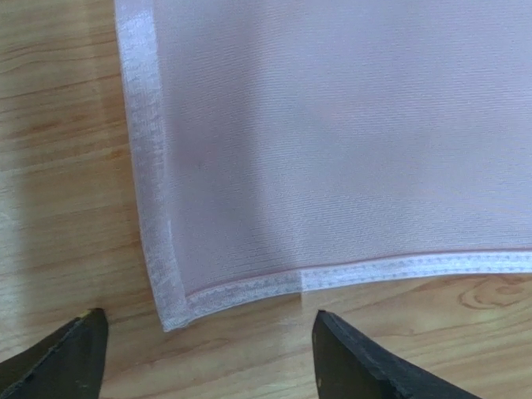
gripper to the pink cloth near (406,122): go left or go right?
right
Forward gap along the gripper's pointing direction between gripper tips and the pink cloth?
roughly 46 mm
